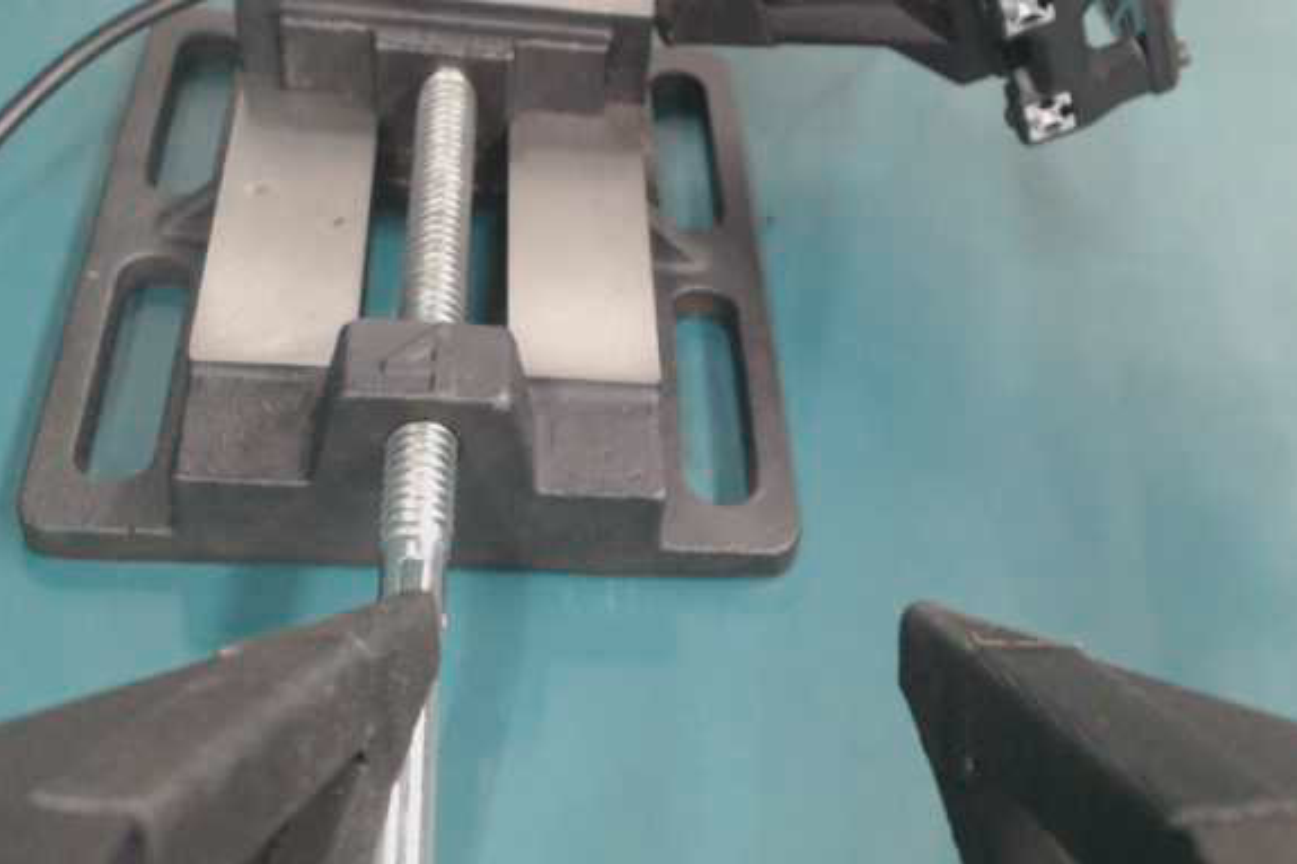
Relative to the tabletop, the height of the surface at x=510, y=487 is 3 cm.
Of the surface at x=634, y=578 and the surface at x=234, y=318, the surface at x=234, y=318 is higher.
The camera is 24 cm above the tabletop.
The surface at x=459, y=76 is 4 cm above the tabletop.
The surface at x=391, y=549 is 4 cm above the tabletop.
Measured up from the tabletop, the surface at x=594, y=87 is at 3 cm.
